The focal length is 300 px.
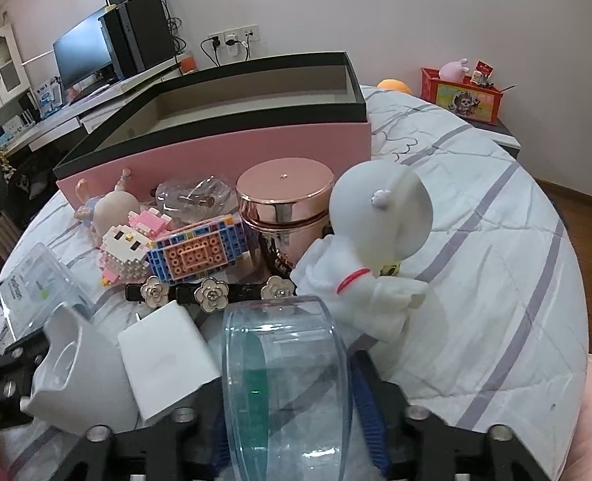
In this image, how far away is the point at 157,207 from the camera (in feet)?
0.670

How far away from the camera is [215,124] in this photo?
0.186m

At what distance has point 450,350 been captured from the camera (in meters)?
0.110

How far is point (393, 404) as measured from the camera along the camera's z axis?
73mm

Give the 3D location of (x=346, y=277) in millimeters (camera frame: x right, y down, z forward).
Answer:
(17, 12, 99)

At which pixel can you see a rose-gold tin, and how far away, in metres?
[287,201], 0.121 metres

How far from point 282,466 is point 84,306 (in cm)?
14.6

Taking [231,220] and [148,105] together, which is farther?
[148,105]

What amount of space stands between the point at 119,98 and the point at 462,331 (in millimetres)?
1262

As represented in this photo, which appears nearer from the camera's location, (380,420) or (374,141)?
(380,420)

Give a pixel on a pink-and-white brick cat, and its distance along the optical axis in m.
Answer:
(130, 244), 0.158 m

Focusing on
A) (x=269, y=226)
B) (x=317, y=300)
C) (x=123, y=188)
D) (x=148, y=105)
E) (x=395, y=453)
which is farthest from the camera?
(x=148, y=105)

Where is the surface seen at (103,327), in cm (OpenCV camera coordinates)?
(-11.5, 4.7, 14.3)

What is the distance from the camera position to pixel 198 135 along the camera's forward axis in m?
0.192

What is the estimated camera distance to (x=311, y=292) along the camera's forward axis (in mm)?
109

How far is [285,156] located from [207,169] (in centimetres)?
5.9

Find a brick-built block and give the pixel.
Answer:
(200, 254)

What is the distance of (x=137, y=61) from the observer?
3.235ft

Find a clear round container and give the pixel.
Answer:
(289, 403)

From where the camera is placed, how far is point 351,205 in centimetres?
10.4

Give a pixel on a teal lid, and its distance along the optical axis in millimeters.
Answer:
(251, 388), 73 millimeters

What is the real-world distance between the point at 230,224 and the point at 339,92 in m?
0.298

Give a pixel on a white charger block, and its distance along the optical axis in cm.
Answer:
(166,360), 10.6 cm
